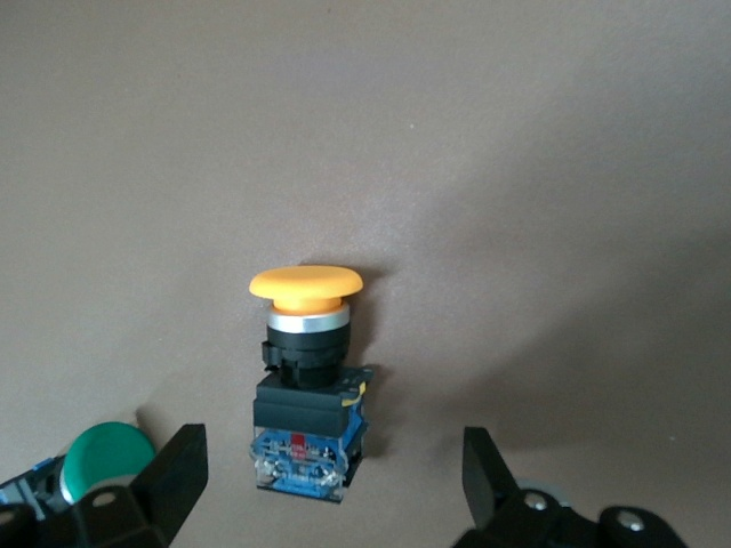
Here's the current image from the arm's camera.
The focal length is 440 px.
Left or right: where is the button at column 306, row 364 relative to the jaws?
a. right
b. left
b
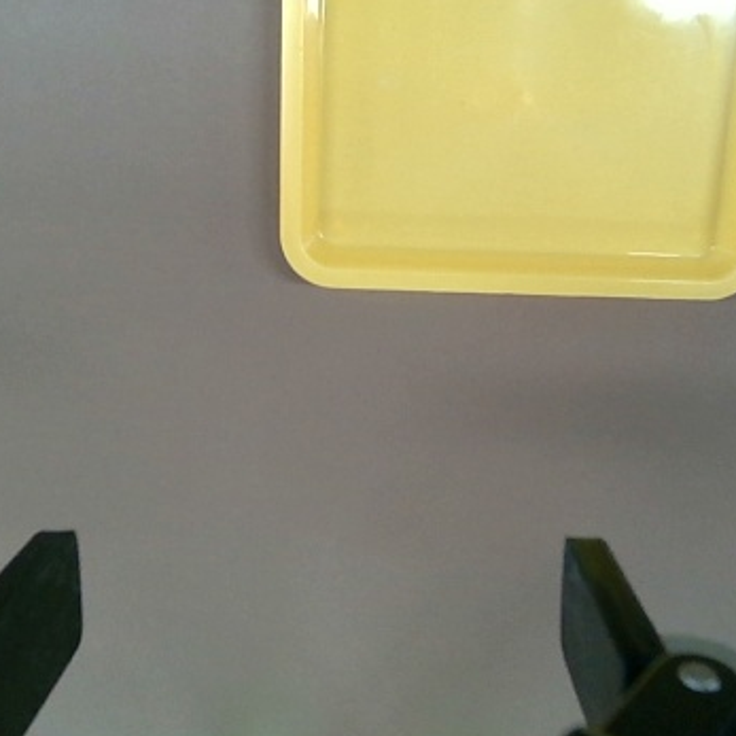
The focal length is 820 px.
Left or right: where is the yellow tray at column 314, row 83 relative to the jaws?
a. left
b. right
a
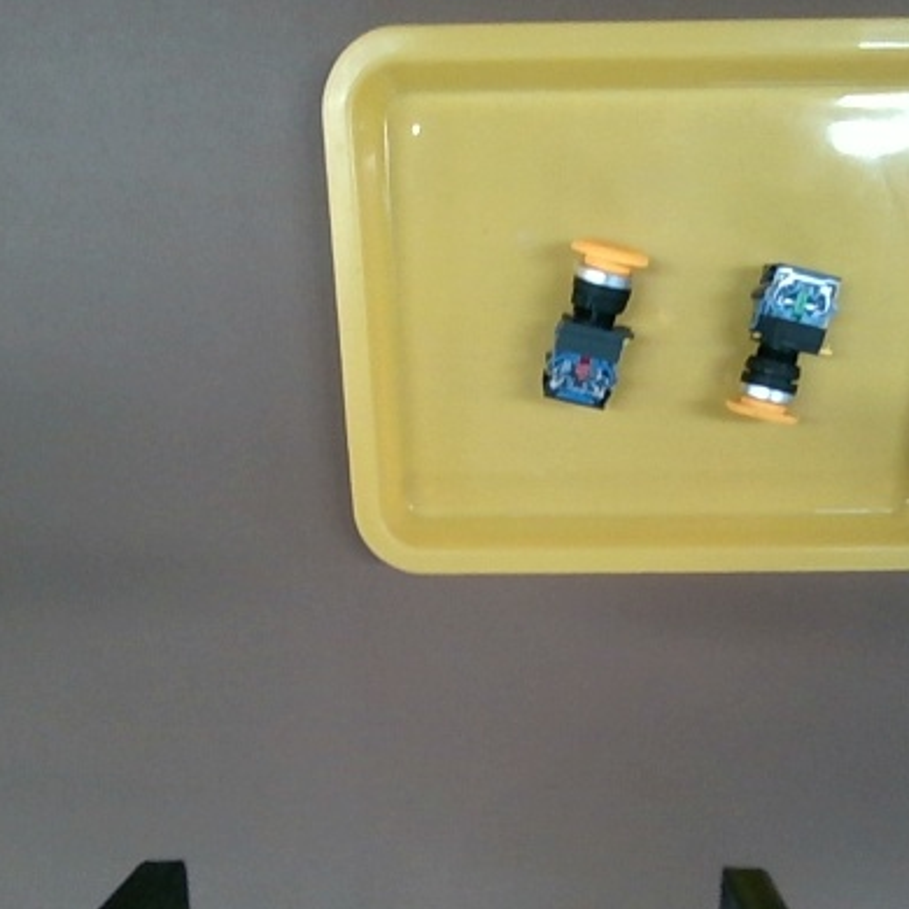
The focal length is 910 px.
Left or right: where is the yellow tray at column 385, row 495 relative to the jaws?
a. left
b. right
a
